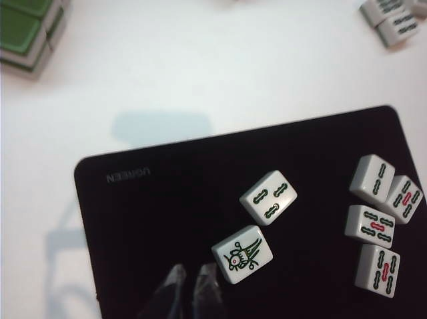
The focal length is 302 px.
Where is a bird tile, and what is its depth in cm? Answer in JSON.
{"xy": [242, 254], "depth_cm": 25.5}
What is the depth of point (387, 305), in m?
0.315
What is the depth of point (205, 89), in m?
0.303
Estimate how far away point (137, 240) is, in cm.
25.3
